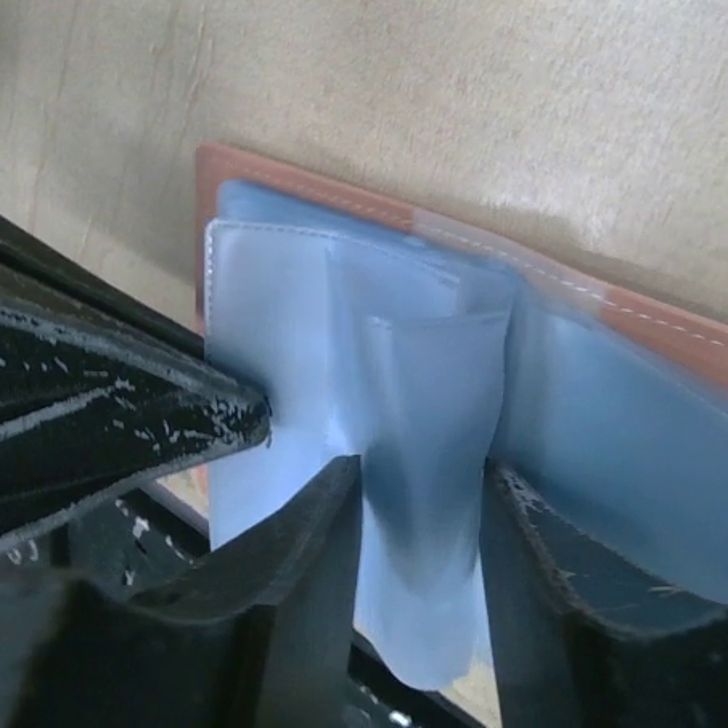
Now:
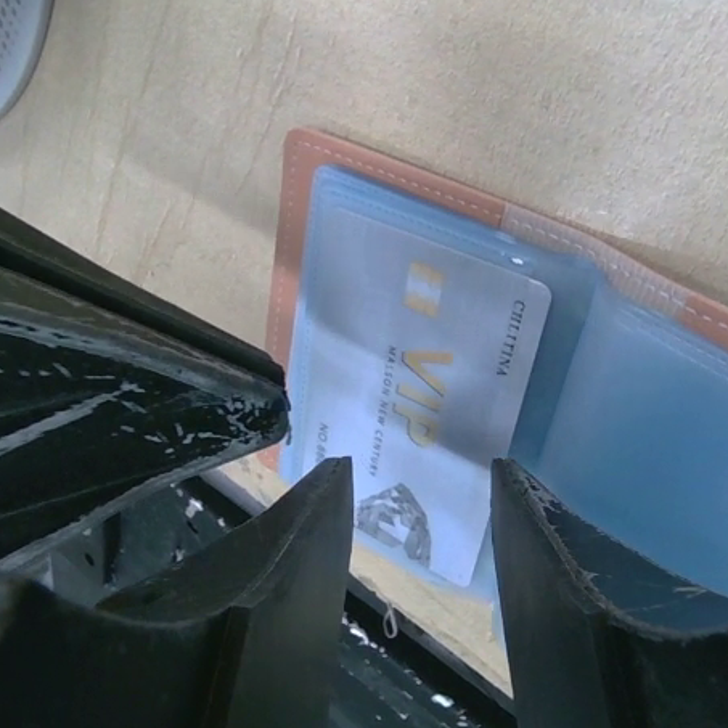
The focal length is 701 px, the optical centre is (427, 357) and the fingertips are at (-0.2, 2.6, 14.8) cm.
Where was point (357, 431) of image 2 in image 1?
[303, 440]
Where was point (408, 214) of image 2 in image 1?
[319, 222]
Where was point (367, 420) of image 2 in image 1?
[312, 428]
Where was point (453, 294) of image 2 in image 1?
[370, 303]
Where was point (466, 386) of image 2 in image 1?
[406, 392]
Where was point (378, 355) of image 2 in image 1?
[309, 366]
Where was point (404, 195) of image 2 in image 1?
[313, 204]
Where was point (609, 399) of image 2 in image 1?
[547, 404]
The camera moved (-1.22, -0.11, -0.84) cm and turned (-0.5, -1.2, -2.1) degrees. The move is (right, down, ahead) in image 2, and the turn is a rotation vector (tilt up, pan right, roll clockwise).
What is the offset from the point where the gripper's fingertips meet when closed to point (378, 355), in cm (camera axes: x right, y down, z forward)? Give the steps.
In image 1: (309, 366)
Lens distortion: small
With the camera's turn undone = (309, 366) rotated by (0.5, 1.2, 2.1) degrees = (324, 356)
Parallax in x = 324 - 378 = -54 px
Pixels from centre = 324 - 427 = -103 px
Depth = (focal length * move right - pixels from centre * move ahead) / parallax = (701 * (-1.22) - (-103) * (-0.84)) / (-54) = (-855.22 - 86.52) / (-54) = -941.74 / (-54) = 17.4 cm
Right of the camera = (x - centre x) * depth / focal length = (378 - 427) * 17.4 / 701 = -1.2 cm
Down from the camera = (y - centre y) * depth / focal length = (355 - 357) * 17.4 / 701 = 0.0 cm
Offset = (right, down, depth) - fingertips = (-1.2, 0.0, 17.4) - (-0.2, 2.6, 14.8) = (-1.0, -2.6, 2.6) cm
Between the fingers? no
